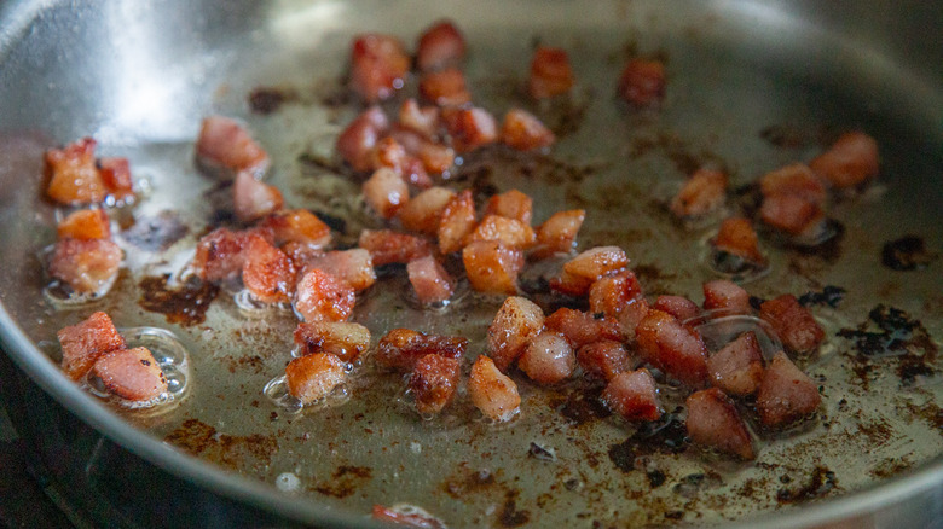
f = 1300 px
How wide is the browned pork fat located at (131, 375) where the fingers would close on it, in meters?
Answer:
0.010 metres
I'm curious how long the crispy pork piece located at (416, 348) is. Give it in meters.
Answer:
0.018 metres
